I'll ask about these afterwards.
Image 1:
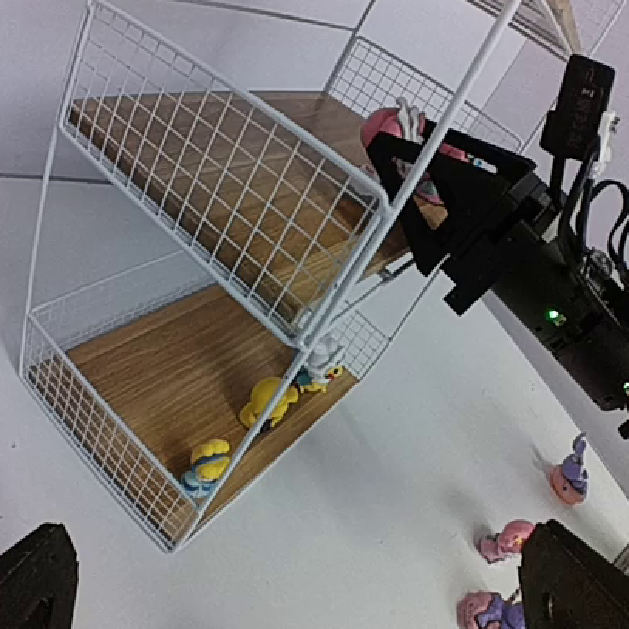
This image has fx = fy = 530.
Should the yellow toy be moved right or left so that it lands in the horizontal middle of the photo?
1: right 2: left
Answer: 1
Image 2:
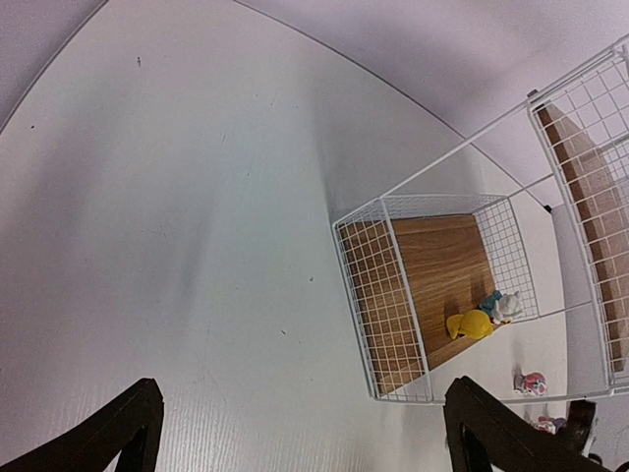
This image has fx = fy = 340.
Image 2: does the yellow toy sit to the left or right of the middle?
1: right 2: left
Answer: 1
